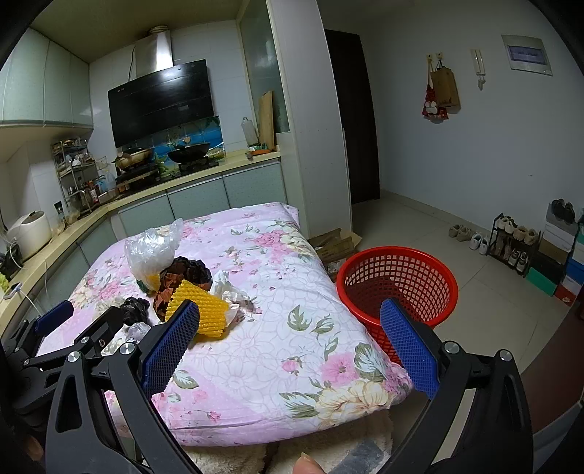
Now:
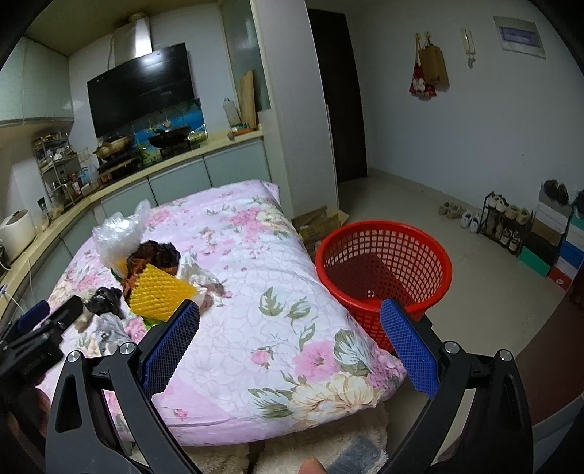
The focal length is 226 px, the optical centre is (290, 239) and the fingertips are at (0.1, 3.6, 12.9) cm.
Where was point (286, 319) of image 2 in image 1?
[312, 333]
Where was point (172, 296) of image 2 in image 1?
[206, 310]
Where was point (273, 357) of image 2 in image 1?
[302, 366]
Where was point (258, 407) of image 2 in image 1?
[289, 409]
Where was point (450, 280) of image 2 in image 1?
[456, 300]
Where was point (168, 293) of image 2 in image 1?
[203, 307]
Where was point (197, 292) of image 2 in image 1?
[229, 308]
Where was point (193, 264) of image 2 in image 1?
[226, 282]
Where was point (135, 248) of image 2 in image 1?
[169, 264]
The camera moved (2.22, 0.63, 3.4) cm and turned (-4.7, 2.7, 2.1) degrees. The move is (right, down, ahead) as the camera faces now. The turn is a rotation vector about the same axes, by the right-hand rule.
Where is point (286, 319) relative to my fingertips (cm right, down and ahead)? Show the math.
In image 1: (312, 333)
Lens distortion: too large to triangulate
Depth by eye ≈ 22.8 cm
Right of the camera ≈ -0.4 cm
Down from the camera ≈ 8.5 cm
Offset = (right, down, depth) - fingertips = (-0.4, 8.5, 22.8) - (0.1, 3.6, 12.9) = (-0.5, 4.9, 9.9) cm
If I closed now, would that point be between the fingertips? no
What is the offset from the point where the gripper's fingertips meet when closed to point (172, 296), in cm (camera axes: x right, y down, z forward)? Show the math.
In image 1: (206, 310)
Lens distortion: too large to triangulate
Depth by eye ≈ 23.1 cm
Right of the camera ≈ -13.8 cm
Down from the camera ≈ 6.7 cm
Offset = (right, down, depth) - fingertips = (-13.8, 6.7, 23.1) - (0.1, 3.6, 12.9) = (-13.9, 3.1, 10.2) cm
If I closed now, would that point be between the fingertips? no
